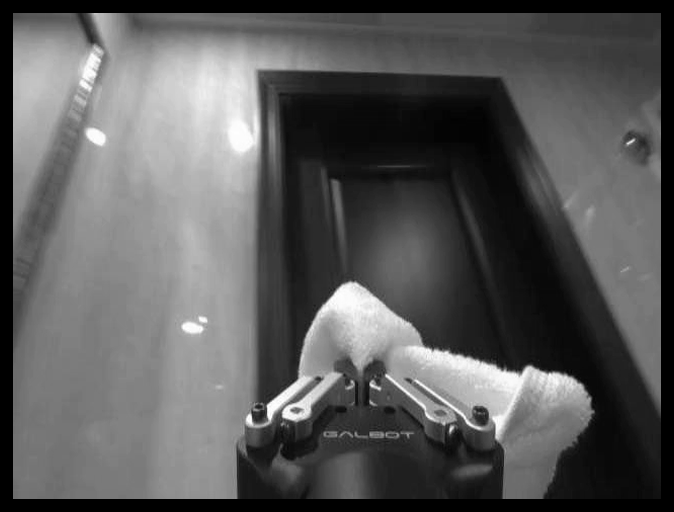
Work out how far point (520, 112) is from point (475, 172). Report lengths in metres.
0.209 m
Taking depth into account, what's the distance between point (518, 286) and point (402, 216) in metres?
0.353 m
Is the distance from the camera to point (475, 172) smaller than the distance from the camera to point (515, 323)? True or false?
False
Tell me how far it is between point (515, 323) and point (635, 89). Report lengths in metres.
0.819 m
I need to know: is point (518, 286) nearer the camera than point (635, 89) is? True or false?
True
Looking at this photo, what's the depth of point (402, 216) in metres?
0.981 m
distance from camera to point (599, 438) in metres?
0.714 m
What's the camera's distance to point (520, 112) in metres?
1.068 m
